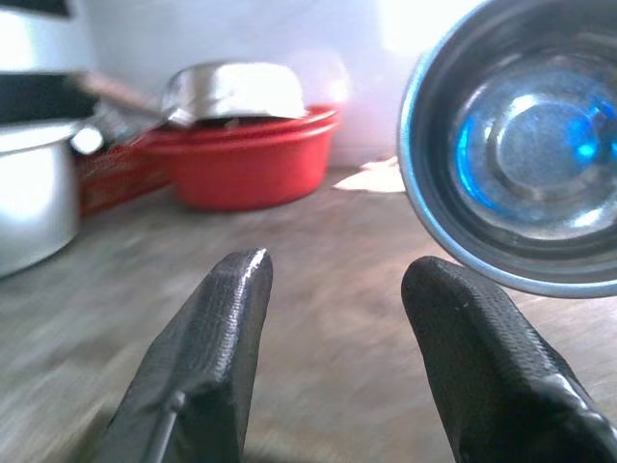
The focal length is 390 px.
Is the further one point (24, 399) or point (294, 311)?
point (294, 311)

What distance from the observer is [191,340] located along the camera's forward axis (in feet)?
0.204

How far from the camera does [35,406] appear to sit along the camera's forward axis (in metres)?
0.176

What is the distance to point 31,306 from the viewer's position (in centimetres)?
27.0

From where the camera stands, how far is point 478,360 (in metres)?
0.064

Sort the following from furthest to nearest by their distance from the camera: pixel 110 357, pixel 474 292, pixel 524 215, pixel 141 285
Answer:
1. pixel 141 285
2. pixel 110 357
3. pixel 524 215
4. pixel 474 292

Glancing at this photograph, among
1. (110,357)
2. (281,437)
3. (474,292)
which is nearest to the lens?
(474,292)

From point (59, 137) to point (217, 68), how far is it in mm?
192

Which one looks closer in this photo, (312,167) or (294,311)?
(294,311)

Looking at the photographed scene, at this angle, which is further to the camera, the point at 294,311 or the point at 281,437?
the point at 294,311

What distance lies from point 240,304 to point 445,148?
0.131 meters

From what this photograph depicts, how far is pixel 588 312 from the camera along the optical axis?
20.6 centimetres

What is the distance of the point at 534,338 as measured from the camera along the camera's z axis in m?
0.063

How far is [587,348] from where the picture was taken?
0.580 feet

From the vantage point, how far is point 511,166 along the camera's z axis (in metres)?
0.172

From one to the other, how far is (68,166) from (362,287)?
0.334 meters

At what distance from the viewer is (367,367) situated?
180 mm

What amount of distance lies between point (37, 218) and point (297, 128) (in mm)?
282

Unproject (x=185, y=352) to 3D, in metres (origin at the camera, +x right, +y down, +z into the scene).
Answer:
(-0.020, 0.019, 0.060)

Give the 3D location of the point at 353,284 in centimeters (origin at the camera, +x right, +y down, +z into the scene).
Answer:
(2.7, 3.5, 26.2)

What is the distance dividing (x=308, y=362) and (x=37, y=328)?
0.177 meters

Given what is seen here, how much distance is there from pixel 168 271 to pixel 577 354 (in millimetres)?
265

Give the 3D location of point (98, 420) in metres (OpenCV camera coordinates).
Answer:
(-0.091, 0.080, 0.166)
